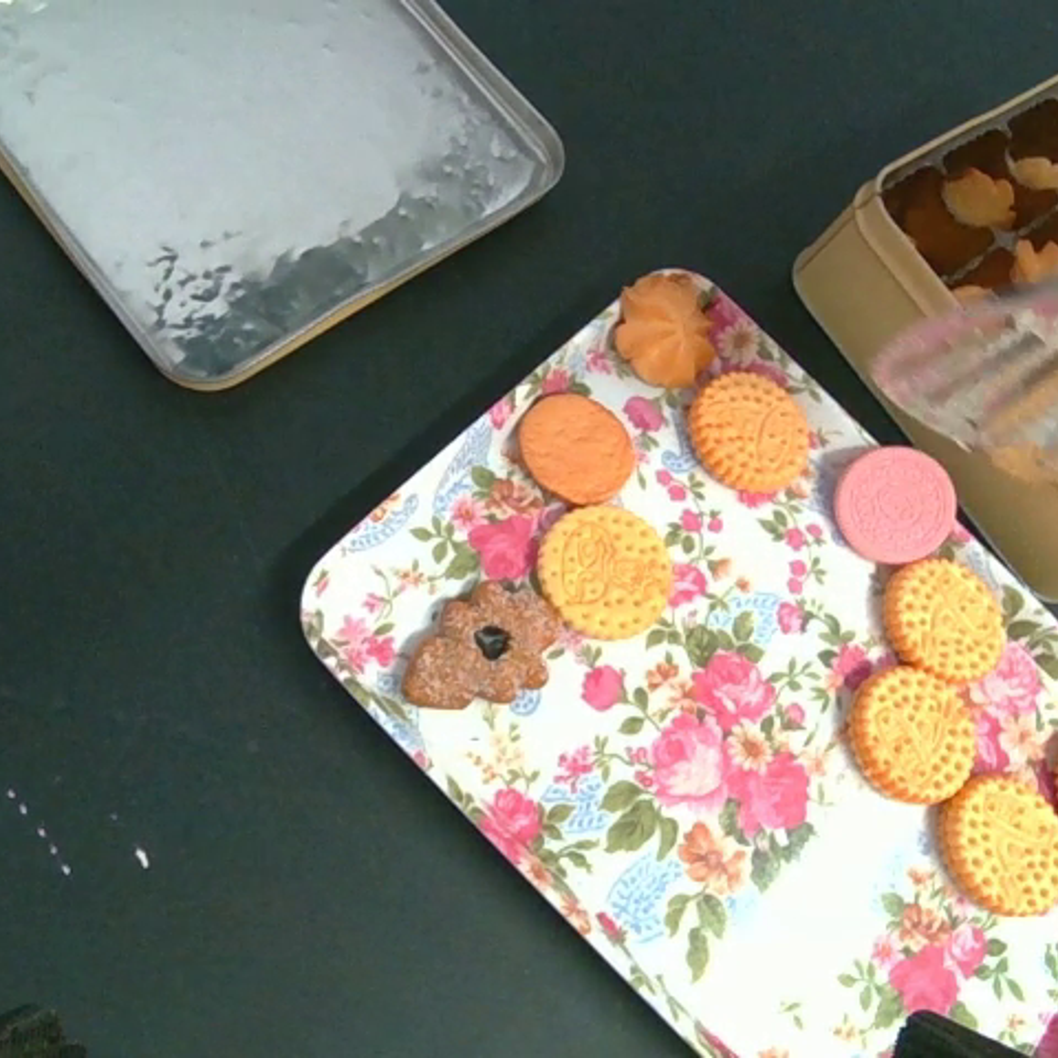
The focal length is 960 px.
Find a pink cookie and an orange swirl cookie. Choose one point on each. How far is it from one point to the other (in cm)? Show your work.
Pink cookie: pixel (895, 501), depth ≈ 36.3 cm
Orange swirl cookie: pixel (605, 567), depth ≈ 32.9 cm
Difference in the image plane ≈ 11.8 cm
Depth difference = 36.3 - 32.9 = 3.4 cm
Straight-line distance = sqrt(difference in the image plane^2 + depth difference^2) = sqrt(11.8^2 + 3.4^2) = 12.3 cm
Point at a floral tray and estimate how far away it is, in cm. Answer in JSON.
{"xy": [662, 787], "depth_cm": 31.6}
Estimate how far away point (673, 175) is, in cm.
40.7
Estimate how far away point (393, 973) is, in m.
0.28
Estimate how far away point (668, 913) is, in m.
0.30
